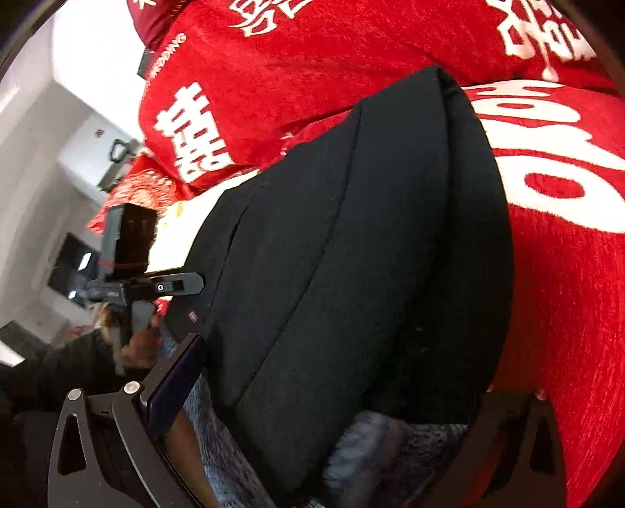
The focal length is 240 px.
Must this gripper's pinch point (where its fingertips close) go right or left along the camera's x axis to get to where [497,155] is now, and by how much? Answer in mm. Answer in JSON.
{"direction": "right", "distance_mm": 134}

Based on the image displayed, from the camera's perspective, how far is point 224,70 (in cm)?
38.2

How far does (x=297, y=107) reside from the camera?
1.237 feet

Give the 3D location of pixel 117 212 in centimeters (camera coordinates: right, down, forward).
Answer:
(-20.7, -5.8, 19.5)

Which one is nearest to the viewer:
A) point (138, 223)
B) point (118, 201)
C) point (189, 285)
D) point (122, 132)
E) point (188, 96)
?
point (189, 285)

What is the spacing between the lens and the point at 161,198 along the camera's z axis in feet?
2.516

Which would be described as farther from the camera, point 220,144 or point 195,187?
point 195,187

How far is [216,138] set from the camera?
55.0 centimetres

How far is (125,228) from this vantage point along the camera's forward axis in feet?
0.682

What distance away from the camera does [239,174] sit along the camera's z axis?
0.620 meters

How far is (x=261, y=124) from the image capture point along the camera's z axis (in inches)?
17.93

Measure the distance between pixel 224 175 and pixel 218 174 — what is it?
22 millimetres

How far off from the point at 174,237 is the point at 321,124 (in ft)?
1.699

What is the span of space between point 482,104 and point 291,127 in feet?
1.204

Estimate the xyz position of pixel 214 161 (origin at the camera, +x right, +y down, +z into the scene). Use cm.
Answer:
(-27.3, -30.4, 61.4)

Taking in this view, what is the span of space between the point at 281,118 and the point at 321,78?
0.450 feet

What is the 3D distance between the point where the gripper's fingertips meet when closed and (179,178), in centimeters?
90.4

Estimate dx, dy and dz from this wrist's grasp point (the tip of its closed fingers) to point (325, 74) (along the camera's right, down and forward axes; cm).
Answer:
(2.7, -34.4, 16.3)

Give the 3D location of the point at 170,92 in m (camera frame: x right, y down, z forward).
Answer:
(-0.423, -0.536, 0.500)

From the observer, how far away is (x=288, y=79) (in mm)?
333

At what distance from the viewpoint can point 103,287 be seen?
17.1 cm

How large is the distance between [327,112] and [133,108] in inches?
53.47

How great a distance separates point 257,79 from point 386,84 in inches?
10.22

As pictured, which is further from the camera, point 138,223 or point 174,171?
point 174,171

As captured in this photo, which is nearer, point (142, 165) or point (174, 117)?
point (174, 117)

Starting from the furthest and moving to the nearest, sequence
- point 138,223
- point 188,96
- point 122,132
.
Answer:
point 122,132
point 188,96
point 138,223
